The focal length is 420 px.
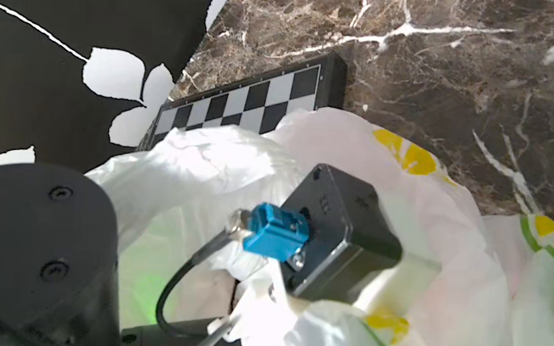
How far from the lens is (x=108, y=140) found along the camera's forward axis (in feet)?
2.16

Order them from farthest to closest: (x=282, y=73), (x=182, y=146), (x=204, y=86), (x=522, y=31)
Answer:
(x=204, y=86) → (x=282, y=73) → (x=522, y=31) → (x=182, y=146)

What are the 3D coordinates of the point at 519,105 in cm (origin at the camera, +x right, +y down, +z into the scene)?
(18.0, -4.7, 29.1)

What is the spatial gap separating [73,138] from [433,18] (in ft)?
1.71

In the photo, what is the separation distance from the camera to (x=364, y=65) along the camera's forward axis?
403 mm

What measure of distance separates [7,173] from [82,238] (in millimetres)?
33

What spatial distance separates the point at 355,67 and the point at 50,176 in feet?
1.09

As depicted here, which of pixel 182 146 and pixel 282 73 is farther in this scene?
pixel 282 73

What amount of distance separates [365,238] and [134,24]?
61.3 cm

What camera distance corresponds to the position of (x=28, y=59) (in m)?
0.56

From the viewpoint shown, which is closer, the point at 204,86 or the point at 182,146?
the point at 182,146

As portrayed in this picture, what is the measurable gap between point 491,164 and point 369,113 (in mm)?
120

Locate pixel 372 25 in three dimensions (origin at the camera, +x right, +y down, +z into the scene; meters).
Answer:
(0.101, -0.145, 0.416)

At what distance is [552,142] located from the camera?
26.9 centimetres

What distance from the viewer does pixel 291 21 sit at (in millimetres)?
511

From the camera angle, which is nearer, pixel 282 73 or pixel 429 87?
pixel 429 87

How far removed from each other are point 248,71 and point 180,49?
8.35 inches

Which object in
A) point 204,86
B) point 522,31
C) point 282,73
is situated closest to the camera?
point 522,31

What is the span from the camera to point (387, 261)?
12.1cm

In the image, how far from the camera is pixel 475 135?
304mm

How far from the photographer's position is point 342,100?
1.310ft

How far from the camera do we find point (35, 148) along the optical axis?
603mm

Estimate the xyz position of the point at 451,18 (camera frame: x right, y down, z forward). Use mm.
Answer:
(161, -132, 356)
